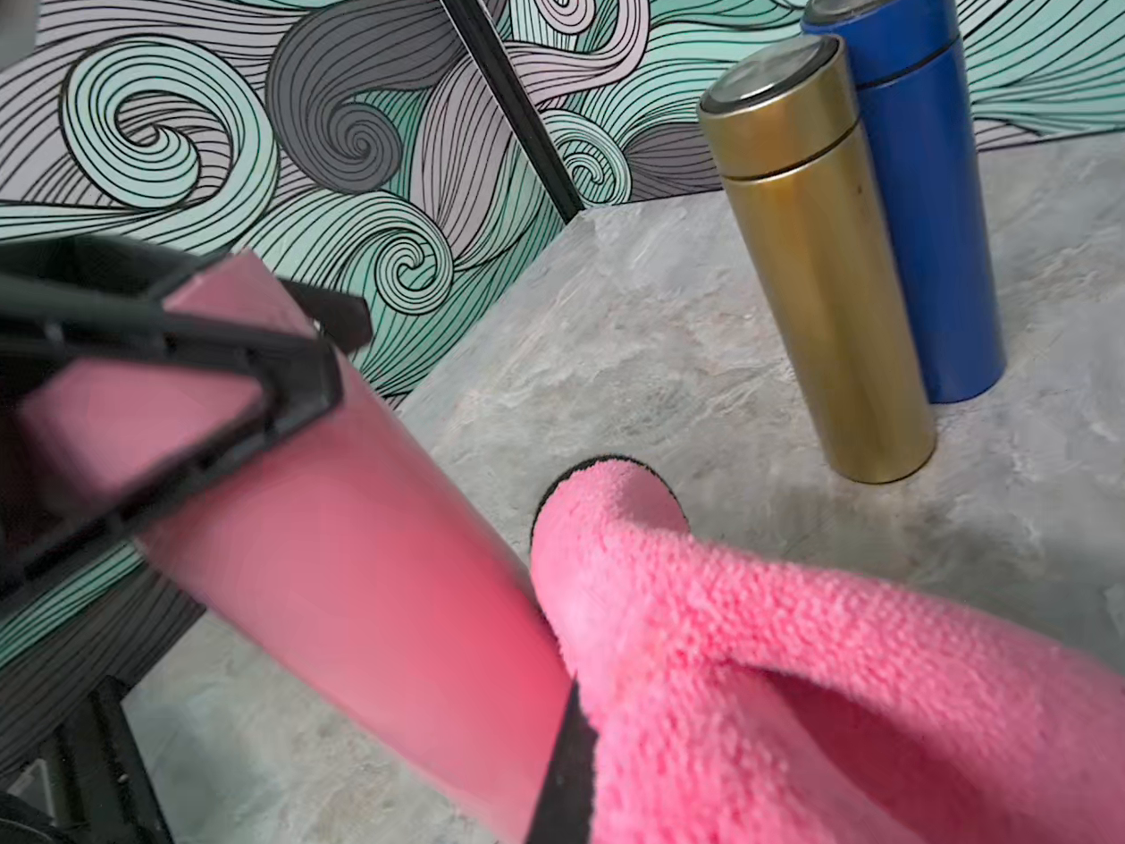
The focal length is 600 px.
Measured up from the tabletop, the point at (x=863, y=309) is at 11.6 centimetres.
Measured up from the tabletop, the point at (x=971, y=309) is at 6.1 centimetres.
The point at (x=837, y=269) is 14.2 centimetres above the tabletop.
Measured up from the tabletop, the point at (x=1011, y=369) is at 0.0 centimetres.
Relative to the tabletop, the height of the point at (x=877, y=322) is 10.5 centimetres.
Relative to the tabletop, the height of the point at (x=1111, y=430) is 0.0 centimetres.
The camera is 30.1 centimetres above the tabletop.
